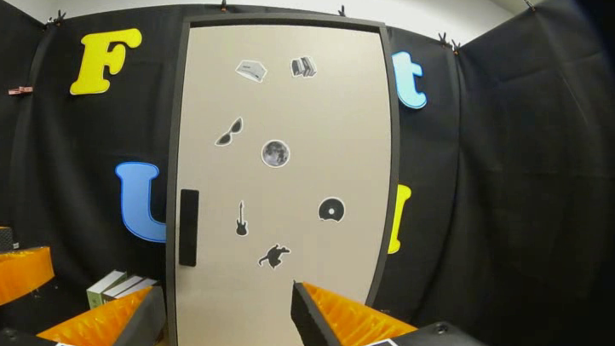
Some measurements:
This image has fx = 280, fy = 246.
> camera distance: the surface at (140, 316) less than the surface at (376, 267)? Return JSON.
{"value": true}
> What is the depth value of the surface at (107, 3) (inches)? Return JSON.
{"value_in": 30.4}
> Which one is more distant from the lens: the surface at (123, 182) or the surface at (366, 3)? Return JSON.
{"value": "surface at (366, 3)"}
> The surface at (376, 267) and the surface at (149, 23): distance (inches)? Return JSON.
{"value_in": 46.1}
